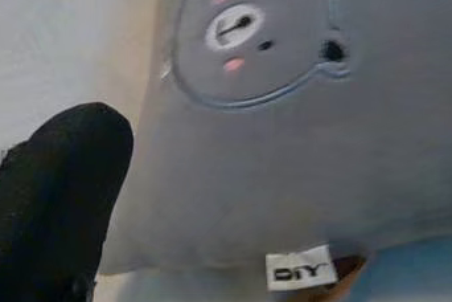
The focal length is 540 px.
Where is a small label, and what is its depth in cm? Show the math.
Position in the image: (299, 270)
Endpoints: (267, 274), (332, 263)
Size in pixels = sqrt((332 - 267)^2 + (274 - 263)^2) = 66 px
True size: about 2.5 cm
Depth = focal length * true size / size in pixels = 540 * 2.5 / 66 = 20.5 cm
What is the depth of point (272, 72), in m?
0.193
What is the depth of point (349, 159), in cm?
18.4
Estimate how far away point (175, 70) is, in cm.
21.9
